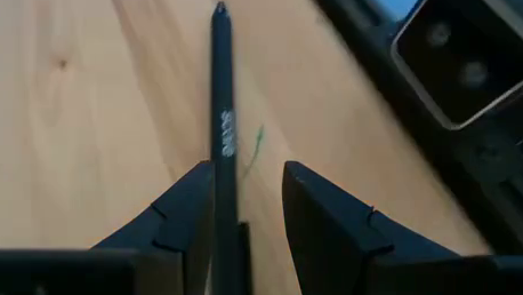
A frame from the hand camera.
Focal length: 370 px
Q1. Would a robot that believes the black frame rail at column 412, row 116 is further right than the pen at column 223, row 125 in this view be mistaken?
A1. no

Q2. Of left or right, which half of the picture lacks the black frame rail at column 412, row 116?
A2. left

